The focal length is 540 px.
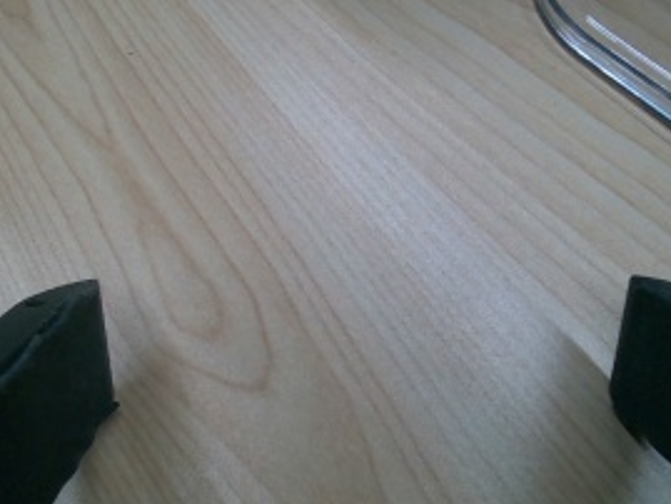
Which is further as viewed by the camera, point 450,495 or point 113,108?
point 113,108

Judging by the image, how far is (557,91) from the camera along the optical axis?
0.133m

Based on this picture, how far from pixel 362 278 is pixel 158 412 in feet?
0.148

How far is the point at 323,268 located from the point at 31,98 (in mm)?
83

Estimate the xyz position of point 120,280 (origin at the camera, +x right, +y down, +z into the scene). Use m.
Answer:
(-0.042, 0.006, 0.105)

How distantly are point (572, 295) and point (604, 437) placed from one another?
0.027 metres

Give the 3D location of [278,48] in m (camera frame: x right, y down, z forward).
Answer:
(-0.015, -0.051, 0.137)

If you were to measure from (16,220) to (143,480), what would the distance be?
0.201 ft

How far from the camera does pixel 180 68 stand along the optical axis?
0.436 feet

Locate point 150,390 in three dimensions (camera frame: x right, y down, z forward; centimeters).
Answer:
(-3.3, 2.5, 9.5)

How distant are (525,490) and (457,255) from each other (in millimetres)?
44

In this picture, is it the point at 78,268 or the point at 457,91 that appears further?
the point at 457,91

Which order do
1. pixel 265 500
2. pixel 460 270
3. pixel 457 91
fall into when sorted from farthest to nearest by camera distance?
1. pixel 457 91
2. pixel 460 270
3. pixel 265 500

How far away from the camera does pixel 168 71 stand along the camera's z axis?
0.132m

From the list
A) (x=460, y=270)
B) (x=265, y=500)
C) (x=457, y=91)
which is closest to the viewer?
(x=265, y=500)

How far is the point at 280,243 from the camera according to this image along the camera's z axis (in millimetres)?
110

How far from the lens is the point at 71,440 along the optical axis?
2.70 inches

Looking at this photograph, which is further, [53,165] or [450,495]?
[53,165]

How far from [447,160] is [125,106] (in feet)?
0.249

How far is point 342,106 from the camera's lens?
12.9 centimetres

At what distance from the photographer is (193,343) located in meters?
0.099

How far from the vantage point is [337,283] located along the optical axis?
4.20 inches

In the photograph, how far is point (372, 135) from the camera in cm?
12.5
